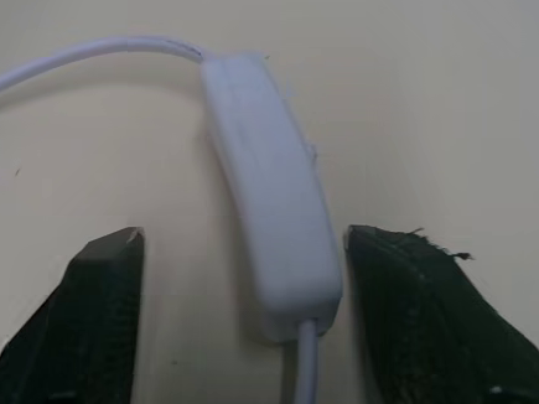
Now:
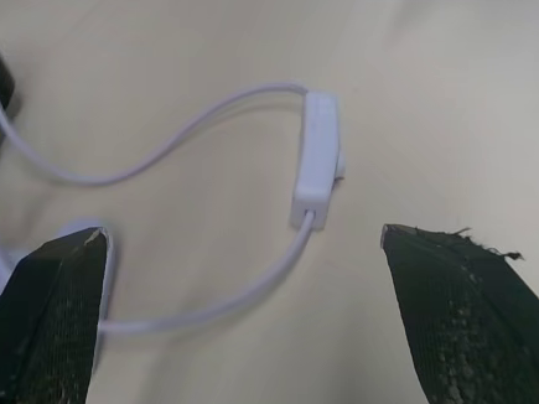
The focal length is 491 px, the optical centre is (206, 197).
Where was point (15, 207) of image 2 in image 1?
out of view
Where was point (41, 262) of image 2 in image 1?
on the gripper
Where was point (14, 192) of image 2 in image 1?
out of view
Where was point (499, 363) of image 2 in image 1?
on the gripper
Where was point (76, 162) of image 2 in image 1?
out of view
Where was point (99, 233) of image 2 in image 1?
on the gripper
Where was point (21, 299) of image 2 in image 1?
on the gripper
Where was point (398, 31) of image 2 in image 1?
out of view
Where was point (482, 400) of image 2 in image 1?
on the gripper
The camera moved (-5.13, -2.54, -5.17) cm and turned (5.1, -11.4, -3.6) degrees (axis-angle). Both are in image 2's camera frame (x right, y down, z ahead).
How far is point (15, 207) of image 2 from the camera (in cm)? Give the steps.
In image 1: out of view, so can't triangulate
Estimated depth ≈ 24.9 cm
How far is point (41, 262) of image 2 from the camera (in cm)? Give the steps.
In image 1: it moves with the camera, so can't triangulate
Estimated depth ≈ 7.8 cm
